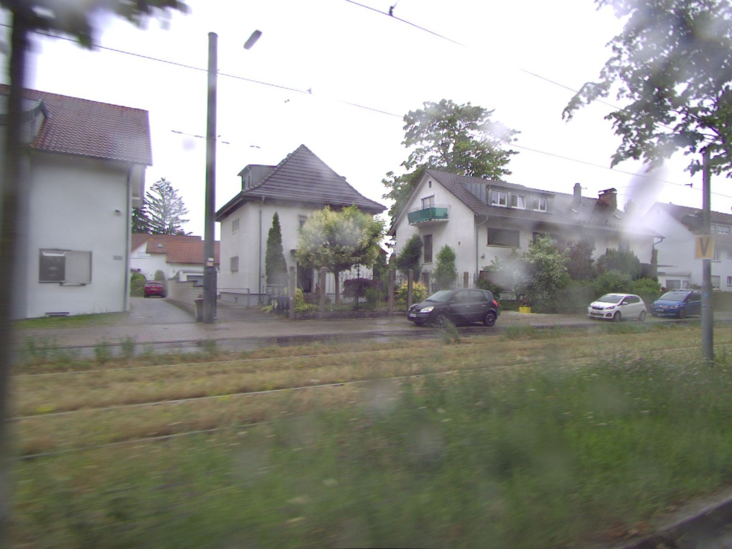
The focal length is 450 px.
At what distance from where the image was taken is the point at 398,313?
22556 mm

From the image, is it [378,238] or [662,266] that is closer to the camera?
[378,238]

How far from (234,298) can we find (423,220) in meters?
15.3

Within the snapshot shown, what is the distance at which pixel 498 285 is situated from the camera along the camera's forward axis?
29770 mm

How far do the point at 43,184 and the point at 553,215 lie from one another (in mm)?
31850

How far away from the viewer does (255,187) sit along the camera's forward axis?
2718 centimetres

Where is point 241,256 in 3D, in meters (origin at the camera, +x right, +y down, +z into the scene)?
(-7.71, -1.07, 28.39)

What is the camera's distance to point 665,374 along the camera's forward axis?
4.56 meters

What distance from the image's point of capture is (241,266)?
28518 mm

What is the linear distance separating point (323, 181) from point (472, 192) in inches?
442

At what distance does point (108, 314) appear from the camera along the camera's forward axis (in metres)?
19.8

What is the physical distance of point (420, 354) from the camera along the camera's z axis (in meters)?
9.85

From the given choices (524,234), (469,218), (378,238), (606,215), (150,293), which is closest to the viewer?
(378,238)

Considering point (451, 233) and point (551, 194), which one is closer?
point (451, 233)

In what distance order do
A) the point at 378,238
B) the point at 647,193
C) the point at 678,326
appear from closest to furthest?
the point at 647,193
the point at 678,326
the point at 378,238

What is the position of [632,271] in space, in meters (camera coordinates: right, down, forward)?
(20.78, -0.22, 34.25)

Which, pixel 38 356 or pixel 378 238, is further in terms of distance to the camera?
pixel 378 238

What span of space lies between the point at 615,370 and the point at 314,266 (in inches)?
809

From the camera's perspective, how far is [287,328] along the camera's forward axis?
16.4m

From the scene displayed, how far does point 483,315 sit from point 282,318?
28.9ft

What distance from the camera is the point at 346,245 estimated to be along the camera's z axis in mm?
22577

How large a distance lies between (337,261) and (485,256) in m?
12.6

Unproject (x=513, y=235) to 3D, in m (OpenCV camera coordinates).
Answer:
(11.04, -2.82, 33.37)
